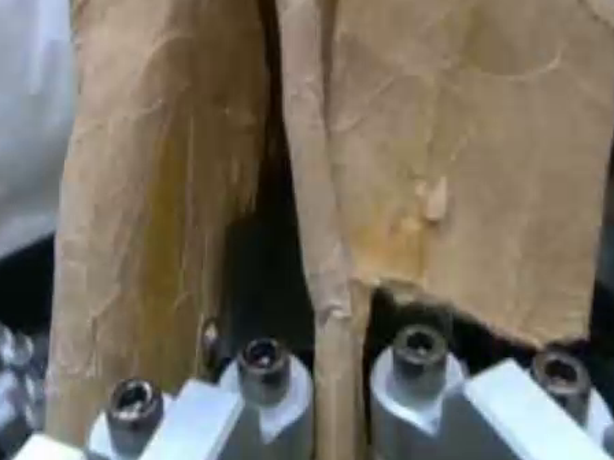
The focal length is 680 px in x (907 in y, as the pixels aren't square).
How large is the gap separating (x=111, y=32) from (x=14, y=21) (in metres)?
0.421

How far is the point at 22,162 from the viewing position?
20.62 inches

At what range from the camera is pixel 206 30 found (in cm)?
13.1

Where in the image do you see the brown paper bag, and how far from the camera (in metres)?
[332,6], 0.120 metres

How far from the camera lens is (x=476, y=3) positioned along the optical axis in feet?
0.404

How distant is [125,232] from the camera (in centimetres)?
12.2

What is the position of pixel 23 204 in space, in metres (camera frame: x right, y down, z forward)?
(-0.233, -0.015, 0.542)

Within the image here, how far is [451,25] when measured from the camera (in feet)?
0.400

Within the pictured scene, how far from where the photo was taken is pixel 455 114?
12.2 centimetres

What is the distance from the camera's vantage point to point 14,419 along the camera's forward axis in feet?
0.718

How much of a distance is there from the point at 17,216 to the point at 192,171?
0.466 metres

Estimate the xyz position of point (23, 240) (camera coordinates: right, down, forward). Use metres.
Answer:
(-0.239, 0.007, 0.560)

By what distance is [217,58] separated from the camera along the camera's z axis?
0.437 ft
